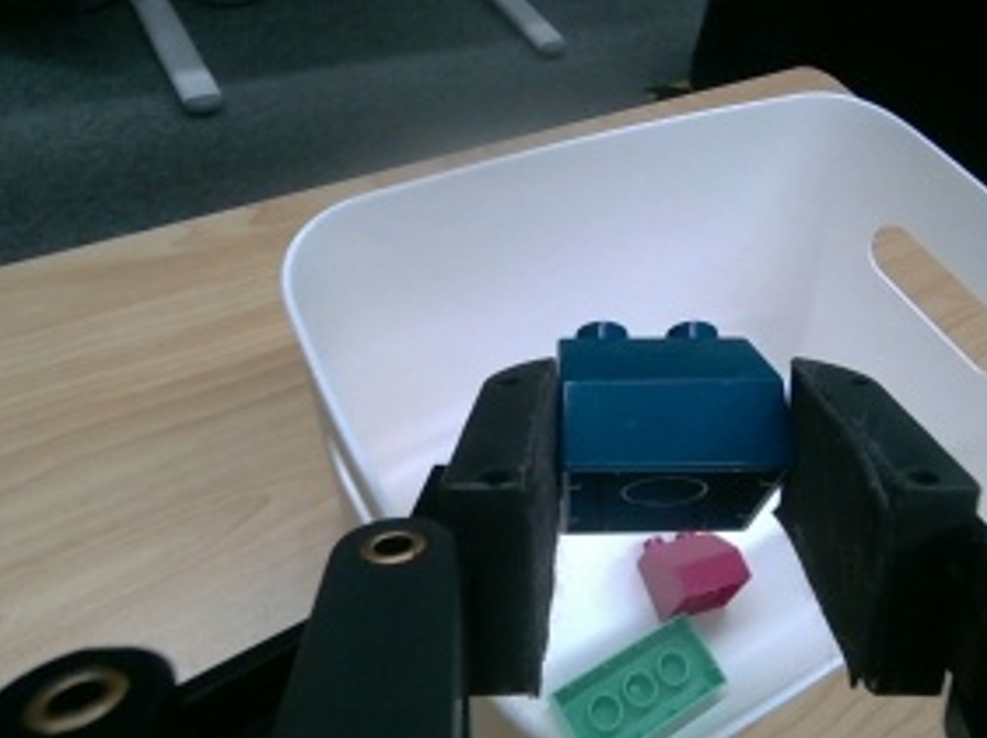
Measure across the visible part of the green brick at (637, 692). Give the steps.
Real size ~ 3.4 cm
Edges: (614, 655), (664, 735)
Size in pixels = sqrt((664 - 614)**2 + (735 - 655)**2) = 94 px
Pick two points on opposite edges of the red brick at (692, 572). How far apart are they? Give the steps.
Real size ~ 4.3 cm
Edges: (644, 582), (747, 563)
Size in pixels = sqrt((747 - 644)**2 + (582 - 563)**2) = 105 px
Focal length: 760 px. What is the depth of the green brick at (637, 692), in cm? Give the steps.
Distance = focal length * real size / size in pixels = 760 * 3.4 / 94 = 27.5 cm
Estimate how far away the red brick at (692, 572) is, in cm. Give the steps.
Distance = focal length * real size / size in pixels = 760 * 4.3 / 105 = 31.1 cm
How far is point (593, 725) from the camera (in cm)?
28.1
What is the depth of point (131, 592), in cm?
28.8
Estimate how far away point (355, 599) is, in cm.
6.2
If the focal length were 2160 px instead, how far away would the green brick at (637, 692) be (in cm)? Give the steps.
Distance = focal length * real size / size in pixels = 2160 * 3.4 / 94 = 78.1 cm
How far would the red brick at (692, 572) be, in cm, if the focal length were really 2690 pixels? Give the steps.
Distance = focal length * real size / size in pixels = 2690 * 4.3 / 105 = 110.2 cm
